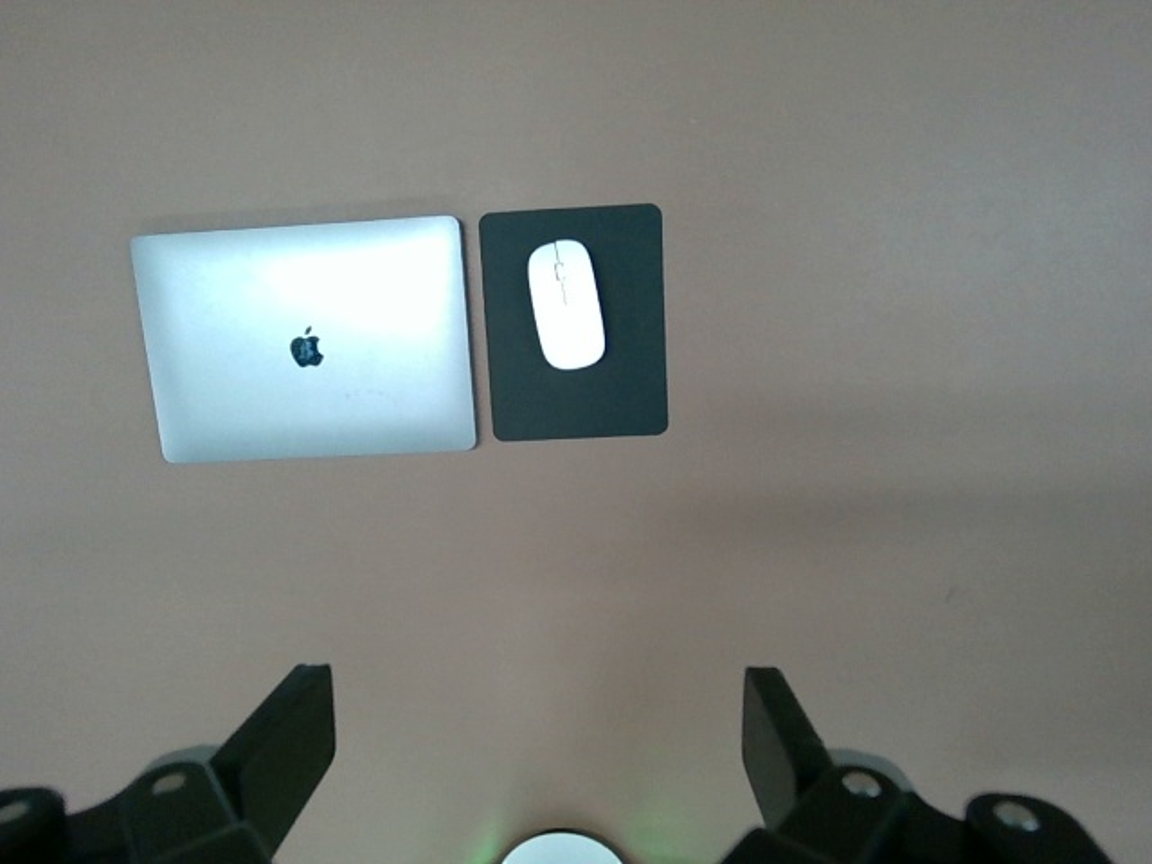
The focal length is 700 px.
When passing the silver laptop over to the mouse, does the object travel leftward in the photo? No.
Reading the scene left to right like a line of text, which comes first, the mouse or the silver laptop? The silver laptop.
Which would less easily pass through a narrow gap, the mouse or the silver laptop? The silver laptop.
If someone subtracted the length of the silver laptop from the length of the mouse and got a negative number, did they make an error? No.
